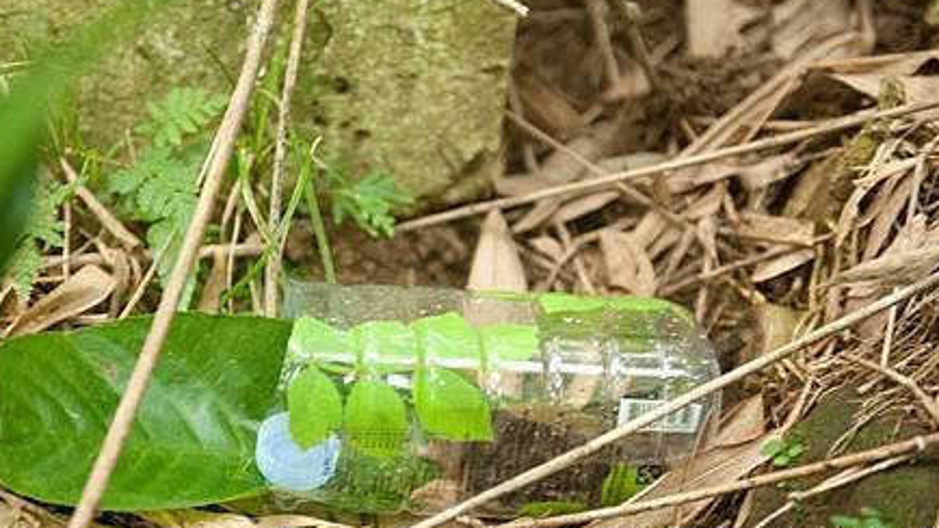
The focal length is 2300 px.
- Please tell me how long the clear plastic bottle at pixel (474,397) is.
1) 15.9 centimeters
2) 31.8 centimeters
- 1
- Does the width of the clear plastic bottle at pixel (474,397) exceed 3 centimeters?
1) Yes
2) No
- 1
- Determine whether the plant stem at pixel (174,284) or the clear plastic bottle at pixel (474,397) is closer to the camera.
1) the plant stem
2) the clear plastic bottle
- 1
